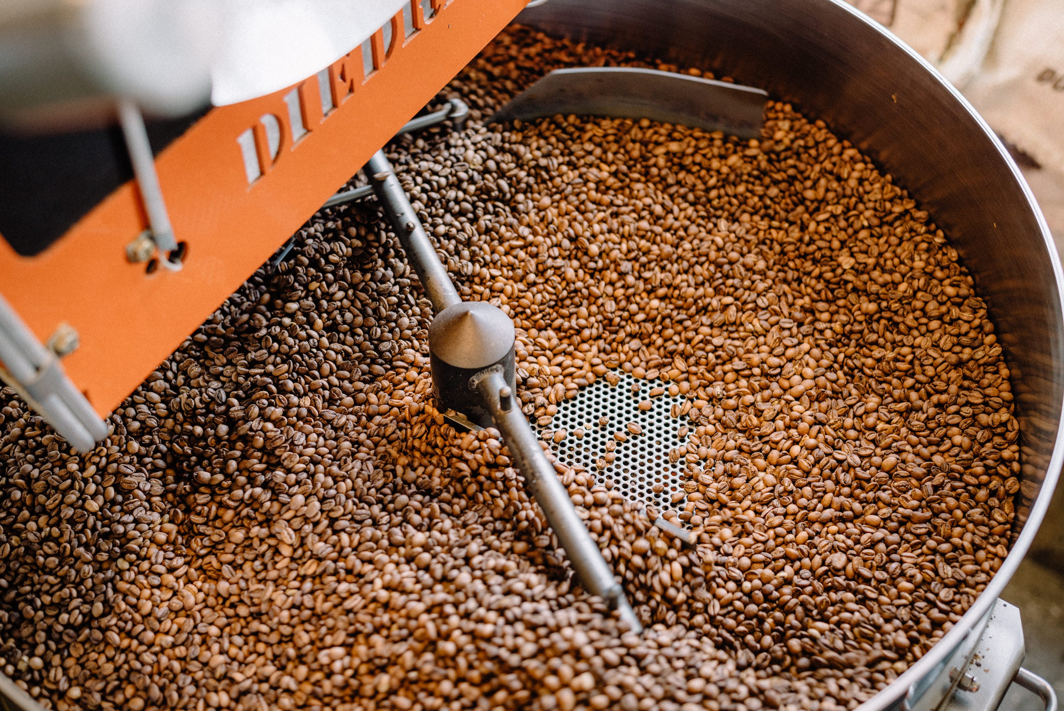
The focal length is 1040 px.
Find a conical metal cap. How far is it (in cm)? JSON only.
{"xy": [471, 335], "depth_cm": 77.6}
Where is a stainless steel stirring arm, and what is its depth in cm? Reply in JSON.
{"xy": [488, 385], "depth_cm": 78.8}
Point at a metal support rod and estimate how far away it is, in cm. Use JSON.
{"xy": [550, 493], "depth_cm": 75.6}
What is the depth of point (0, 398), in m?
0.867
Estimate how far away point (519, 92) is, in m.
1.118
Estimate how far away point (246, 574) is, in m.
0.780
